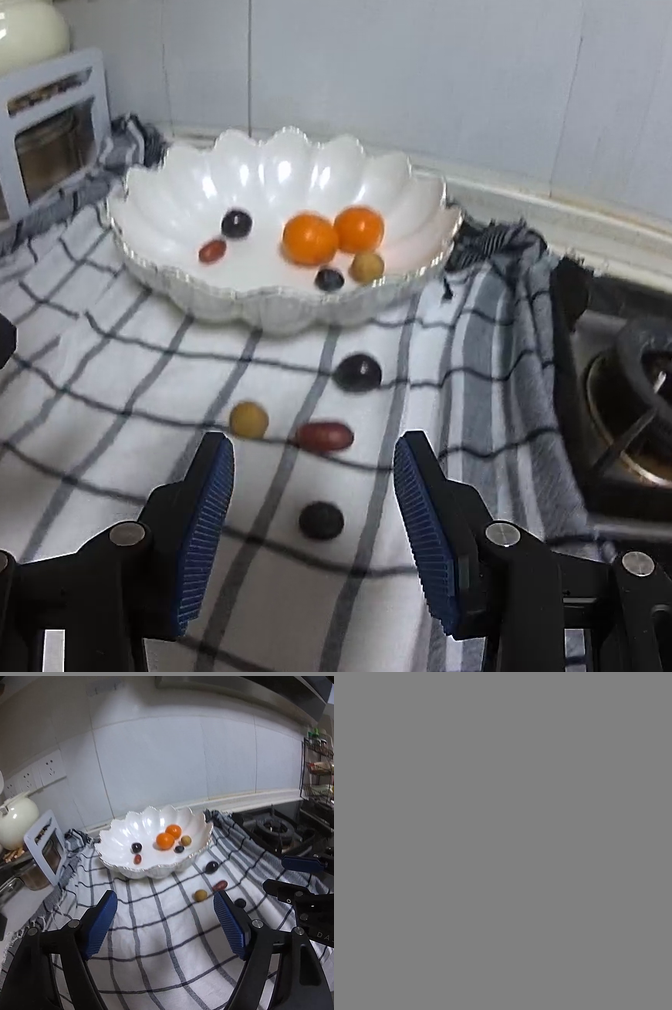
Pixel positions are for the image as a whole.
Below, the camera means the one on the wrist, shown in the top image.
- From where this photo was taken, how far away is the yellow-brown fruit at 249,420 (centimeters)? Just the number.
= 26.4
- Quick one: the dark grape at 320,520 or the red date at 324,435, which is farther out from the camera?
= red date
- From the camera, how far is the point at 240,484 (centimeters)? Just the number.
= 24.8
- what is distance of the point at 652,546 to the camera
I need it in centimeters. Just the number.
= 21.6
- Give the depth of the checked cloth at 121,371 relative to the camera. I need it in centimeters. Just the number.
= 29.9
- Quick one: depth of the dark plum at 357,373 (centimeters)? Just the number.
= 29.5
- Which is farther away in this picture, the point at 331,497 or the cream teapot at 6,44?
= cream teapot at 6,44
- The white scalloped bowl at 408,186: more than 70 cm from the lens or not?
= No.
